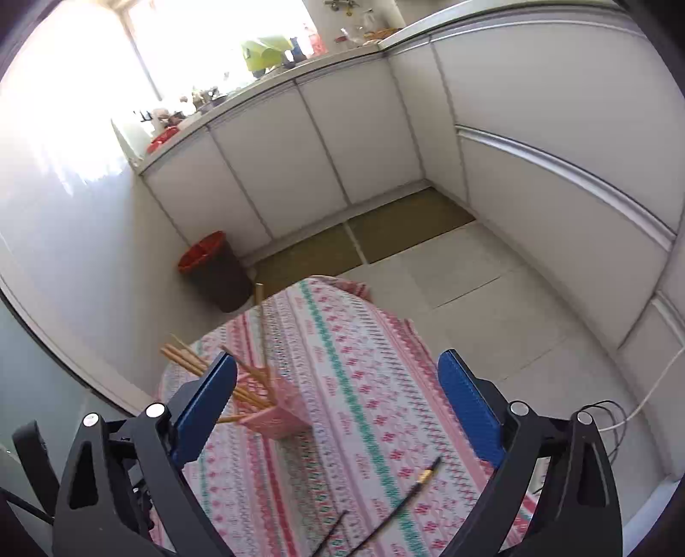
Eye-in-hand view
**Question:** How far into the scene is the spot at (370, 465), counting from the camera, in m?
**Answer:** 0.289 m

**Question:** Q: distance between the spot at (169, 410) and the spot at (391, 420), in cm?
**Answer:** 32.8 cm

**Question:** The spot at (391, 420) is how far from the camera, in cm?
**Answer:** 32.8 cm

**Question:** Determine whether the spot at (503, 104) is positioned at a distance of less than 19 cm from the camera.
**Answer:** no

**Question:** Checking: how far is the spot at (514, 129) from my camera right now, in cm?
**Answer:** 44.8 cm

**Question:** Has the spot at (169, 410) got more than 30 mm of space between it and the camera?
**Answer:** yes

